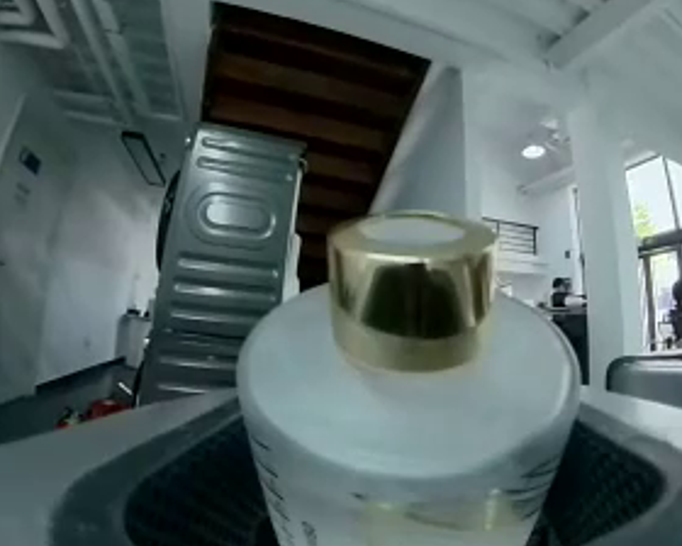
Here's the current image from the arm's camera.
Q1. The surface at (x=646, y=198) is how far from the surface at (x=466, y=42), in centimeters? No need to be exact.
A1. Roughly 651 cm.

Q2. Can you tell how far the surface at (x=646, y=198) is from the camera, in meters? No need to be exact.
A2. It's 5.47 m away.

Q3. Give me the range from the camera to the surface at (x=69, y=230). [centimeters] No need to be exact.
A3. 302 cm.

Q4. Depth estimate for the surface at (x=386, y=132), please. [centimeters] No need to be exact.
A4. It's about 229 cm away.

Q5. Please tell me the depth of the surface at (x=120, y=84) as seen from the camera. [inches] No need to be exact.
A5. Its depth is about 84 in.

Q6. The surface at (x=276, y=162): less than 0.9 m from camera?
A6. no

